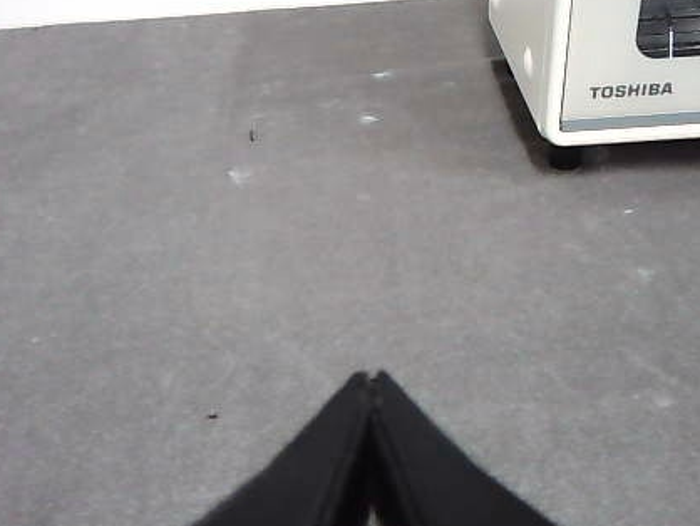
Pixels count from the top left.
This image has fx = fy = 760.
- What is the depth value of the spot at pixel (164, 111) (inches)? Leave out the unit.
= 20.5
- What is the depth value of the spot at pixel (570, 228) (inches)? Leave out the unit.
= 14.6
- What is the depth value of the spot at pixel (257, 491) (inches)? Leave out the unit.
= 3.6
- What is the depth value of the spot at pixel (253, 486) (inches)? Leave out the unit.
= 3.6
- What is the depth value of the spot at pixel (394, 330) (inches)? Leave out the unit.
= 12.6
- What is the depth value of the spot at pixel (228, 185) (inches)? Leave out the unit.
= 17.0
